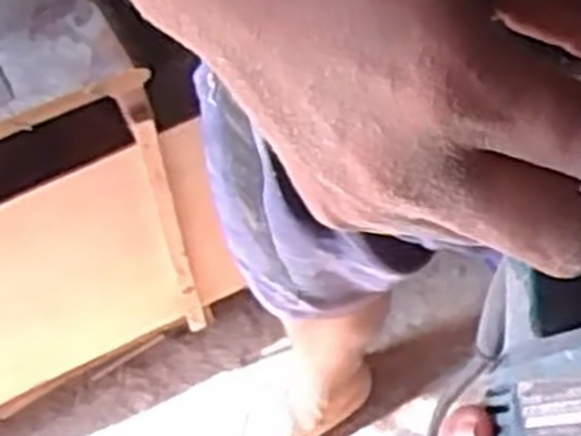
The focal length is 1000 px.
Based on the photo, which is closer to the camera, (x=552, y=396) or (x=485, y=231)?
(x=485, y=231)

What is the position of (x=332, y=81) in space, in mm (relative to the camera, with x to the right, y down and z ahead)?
(11, -35, 257)

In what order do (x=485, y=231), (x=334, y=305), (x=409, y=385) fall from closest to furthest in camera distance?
(x=485, y=231)
(x=334, y=305)
(x=409, y=385)

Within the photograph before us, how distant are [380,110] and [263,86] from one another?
4.3 centimetres

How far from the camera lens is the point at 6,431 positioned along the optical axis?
131.7 cm

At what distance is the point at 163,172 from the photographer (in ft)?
3.35

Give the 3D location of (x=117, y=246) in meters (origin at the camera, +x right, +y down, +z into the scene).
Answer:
(-0.184, 0.029, 1.089)

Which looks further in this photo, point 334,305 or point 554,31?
point 334,305

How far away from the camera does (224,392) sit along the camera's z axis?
130.3cm

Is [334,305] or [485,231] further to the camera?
[334,305]

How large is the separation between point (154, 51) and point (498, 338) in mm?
603

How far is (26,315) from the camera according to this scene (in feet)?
3.74

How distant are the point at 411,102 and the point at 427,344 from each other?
3.844 feet

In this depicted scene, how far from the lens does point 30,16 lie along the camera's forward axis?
89.4cm

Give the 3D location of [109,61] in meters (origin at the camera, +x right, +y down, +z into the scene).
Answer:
(-0.159, -0.139, 0.883)

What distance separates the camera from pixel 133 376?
53.19 inches

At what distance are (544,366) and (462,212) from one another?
81 mm

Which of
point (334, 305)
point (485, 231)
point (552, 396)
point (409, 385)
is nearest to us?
point (485, 231)

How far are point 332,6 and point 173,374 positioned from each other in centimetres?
113.5

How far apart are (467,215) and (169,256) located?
0.91 m

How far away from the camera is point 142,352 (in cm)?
135.3

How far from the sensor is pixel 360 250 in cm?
70.4

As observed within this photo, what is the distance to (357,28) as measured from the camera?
0.25m
